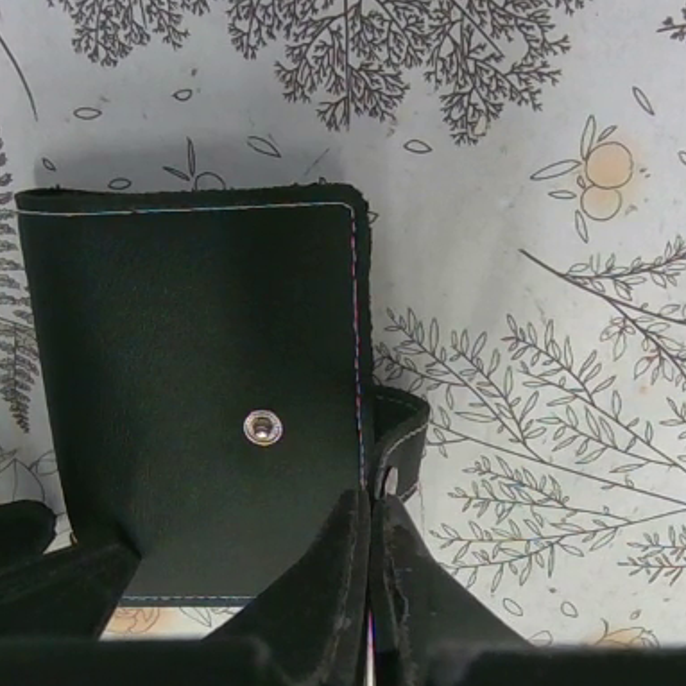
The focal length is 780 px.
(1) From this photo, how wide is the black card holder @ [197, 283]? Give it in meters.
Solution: 0.08 meters
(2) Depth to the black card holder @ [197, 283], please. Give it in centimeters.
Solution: 16 centimeters
